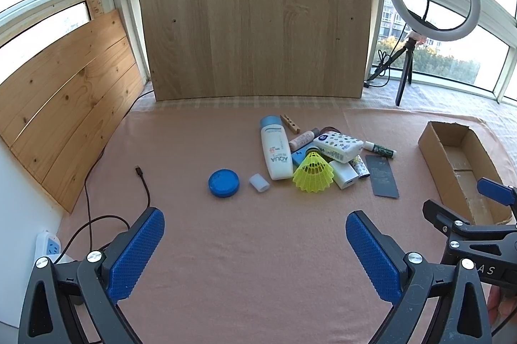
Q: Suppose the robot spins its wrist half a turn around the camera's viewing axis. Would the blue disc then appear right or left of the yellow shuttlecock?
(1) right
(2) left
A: 1
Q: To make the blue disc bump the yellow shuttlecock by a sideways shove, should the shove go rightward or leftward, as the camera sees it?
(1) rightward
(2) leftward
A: 1
